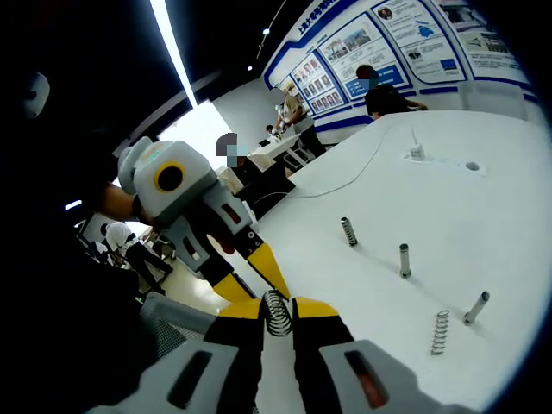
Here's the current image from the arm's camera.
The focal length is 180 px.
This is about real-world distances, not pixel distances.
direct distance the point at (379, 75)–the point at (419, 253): 2.5 m
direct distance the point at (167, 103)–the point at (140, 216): 4.1 m
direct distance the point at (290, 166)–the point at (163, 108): 3.1 m
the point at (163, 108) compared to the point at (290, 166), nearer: the point at (290, 166)
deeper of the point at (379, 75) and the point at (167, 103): the point at (167, 103)
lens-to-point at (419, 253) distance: 0.2 m
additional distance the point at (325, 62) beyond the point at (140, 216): 1.9 m
